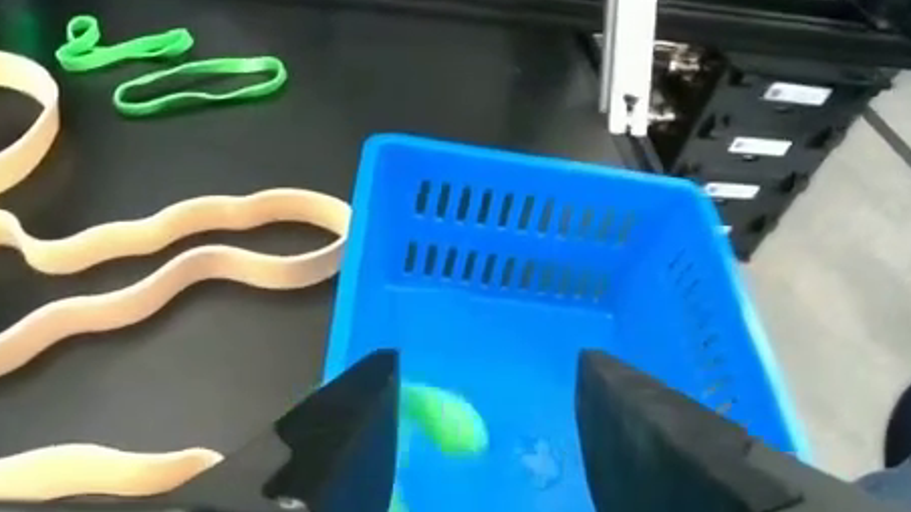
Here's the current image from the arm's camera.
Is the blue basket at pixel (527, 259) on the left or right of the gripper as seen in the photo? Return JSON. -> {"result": "right"}
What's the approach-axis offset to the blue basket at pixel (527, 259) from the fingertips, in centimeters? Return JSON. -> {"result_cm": 11.7}
